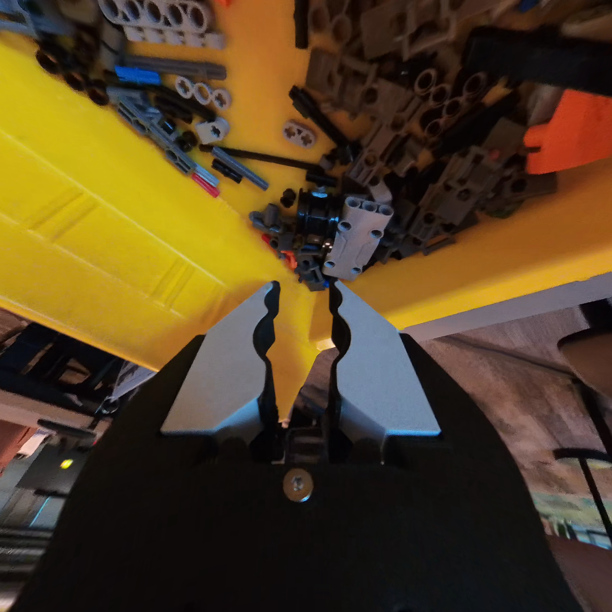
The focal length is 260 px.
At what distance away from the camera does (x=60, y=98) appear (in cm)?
10.8

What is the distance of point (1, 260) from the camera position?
0.284 ft

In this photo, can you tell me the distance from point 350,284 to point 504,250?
83 mm

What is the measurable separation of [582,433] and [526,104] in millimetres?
2914

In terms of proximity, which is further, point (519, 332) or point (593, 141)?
point (519, 332)

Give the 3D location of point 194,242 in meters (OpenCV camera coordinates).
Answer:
(-0.058, -0.033, 0.135)

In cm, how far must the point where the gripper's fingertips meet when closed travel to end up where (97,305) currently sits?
9.8

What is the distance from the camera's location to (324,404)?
258.5 centimetres

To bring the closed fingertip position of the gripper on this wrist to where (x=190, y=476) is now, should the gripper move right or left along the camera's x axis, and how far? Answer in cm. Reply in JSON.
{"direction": "left", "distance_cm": 2.3}

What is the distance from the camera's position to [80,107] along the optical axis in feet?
0.369

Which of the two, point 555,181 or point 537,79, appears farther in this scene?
point 555,181

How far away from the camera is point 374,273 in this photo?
0.524ft

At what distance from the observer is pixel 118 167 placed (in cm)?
11.8

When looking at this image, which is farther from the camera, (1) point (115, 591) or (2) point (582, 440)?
(2) point (582, 440)

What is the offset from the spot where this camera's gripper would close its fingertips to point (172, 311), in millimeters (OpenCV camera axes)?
(-62, 17, -33)

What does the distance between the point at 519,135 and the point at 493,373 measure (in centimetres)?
187.6

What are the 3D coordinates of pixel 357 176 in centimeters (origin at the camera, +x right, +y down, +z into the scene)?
(2.4, -5.9, 11.6)

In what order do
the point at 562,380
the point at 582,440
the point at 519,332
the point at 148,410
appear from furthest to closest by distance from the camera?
the point at 582,440 > the point at 562,380 > the point at 519,332 > the point at 148,410

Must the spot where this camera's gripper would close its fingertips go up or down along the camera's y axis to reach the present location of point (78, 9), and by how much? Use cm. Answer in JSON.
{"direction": "up", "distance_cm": 9.4}

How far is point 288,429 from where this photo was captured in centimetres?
234.2

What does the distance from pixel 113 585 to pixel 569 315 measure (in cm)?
156.4

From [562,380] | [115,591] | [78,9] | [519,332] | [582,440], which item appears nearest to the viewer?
[115,591]

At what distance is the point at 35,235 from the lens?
0.094m

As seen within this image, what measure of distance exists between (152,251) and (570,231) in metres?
0.171

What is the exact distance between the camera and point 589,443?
2.027 meters

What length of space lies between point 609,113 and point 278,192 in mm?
128

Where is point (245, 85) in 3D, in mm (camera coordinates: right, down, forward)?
(-25, -93, 108)
